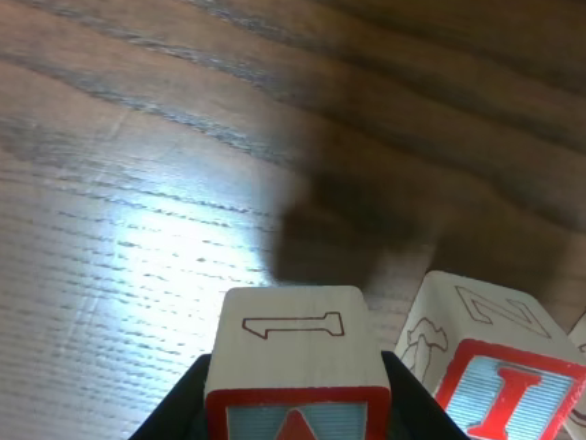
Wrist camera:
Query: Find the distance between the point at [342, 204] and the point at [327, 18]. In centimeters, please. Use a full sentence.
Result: Measured in 3D, the distance from the point at [342, 204] to the point at [327, 18] is 4.4 centimeters.
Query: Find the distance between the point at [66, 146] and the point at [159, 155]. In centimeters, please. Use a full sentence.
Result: Measured in 3D, the distance from the point at [66, 146] to the point at [159, 155] is 2.4 centimeters.
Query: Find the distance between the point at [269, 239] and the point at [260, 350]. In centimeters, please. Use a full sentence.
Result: Measured in 3D, the distance from the point at [269, 239] to the point at [260, 350] is 4.4 centimeters.
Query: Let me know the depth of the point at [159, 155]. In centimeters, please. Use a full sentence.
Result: Measured from the camera, the point at [159, 155] is 11.3 centimeters away.
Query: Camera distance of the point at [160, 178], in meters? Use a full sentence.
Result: The range from the camera to the point at [160, 178] is 0.115 meters.
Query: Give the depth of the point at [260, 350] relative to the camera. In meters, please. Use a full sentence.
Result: The distance from the camera to the point at [260, 350] is 0.079 meters.
